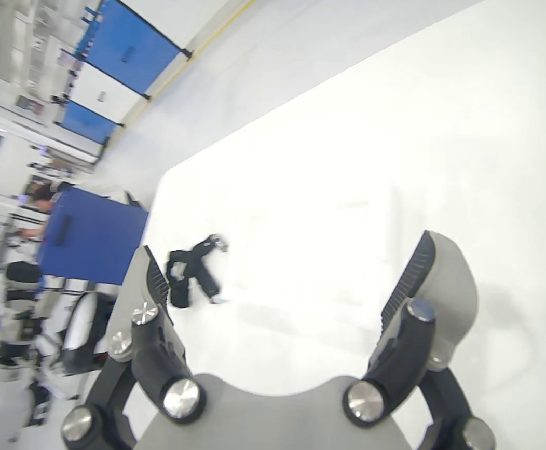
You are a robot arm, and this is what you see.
Is the point at <271, 88> nearer than 120 centimeters to the camera or not? Return a boolean.
Answer: false
Is the point at <200, 131> nearer than 400 centimeters to the camera or not? Return a boolean.
Answer: true
Is the point at <144, 80> nearer than 200 centimeters to the camera or not? Return a boolean.
Answer: false
